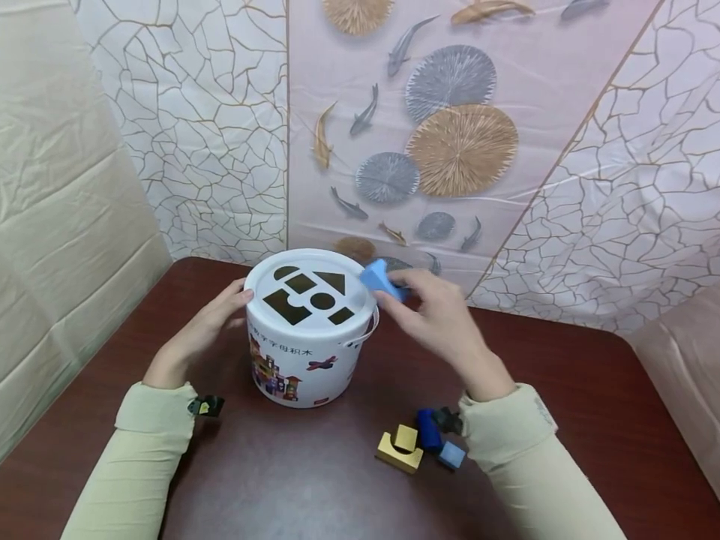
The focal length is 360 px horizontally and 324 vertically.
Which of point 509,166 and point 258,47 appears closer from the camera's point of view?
point 258,47

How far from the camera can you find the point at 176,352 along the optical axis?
42.7 centimetres

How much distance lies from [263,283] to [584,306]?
631mm

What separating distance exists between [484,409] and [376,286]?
18.3cm

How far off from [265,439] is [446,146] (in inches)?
21.22

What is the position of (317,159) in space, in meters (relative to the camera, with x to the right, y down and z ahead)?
(-0.067, -0.192, 0.564)

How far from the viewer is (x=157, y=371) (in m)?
0.42

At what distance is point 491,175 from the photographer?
1.807 feet

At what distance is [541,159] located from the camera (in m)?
0.53

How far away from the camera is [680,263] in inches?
23.73

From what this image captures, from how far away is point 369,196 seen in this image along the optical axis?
23.76 inches

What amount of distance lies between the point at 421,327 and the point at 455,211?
0.29m

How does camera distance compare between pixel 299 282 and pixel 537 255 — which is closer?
pixel 299 282

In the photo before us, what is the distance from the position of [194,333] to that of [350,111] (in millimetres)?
386

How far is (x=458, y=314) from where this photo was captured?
397 mm

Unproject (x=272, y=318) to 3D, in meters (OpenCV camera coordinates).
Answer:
(-0.111, 0.068, 0.449)

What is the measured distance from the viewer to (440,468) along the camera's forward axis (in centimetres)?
53.5

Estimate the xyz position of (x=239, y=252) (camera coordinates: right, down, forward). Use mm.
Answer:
(-263, -42, 776)

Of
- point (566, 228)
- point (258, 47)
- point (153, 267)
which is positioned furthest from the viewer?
point (153, 267)

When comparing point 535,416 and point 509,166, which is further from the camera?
point 509,166

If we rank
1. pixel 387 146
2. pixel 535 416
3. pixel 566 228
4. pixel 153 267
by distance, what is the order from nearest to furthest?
pixel 535 416
pixel 387 146
pixel 566 228
pixel 153 267

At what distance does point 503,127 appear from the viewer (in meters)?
0.49

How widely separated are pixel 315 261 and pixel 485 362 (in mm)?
278
